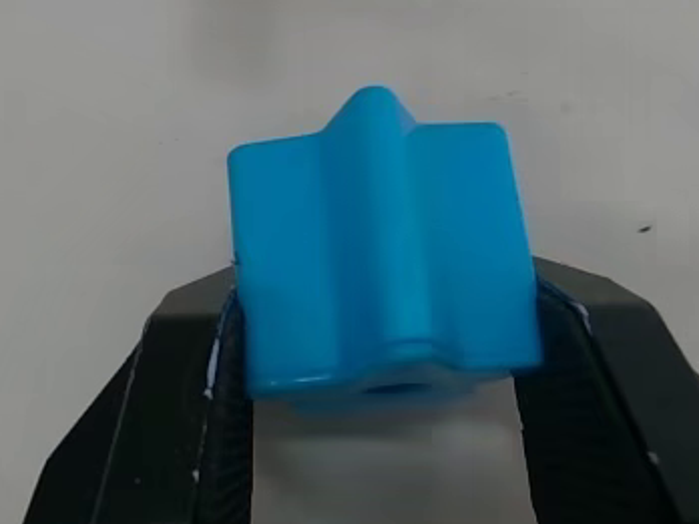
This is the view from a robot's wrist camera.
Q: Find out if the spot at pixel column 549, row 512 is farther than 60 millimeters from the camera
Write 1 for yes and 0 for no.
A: 1
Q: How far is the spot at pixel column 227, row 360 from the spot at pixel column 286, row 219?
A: 19 millimeters
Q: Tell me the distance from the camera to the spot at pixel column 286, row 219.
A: 85 millimeters
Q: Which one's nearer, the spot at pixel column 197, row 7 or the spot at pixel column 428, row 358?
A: the spot at pixel column 428, row 358
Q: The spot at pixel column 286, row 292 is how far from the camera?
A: 82 millimeters
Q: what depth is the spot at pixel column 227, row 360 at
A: 73 millimeters
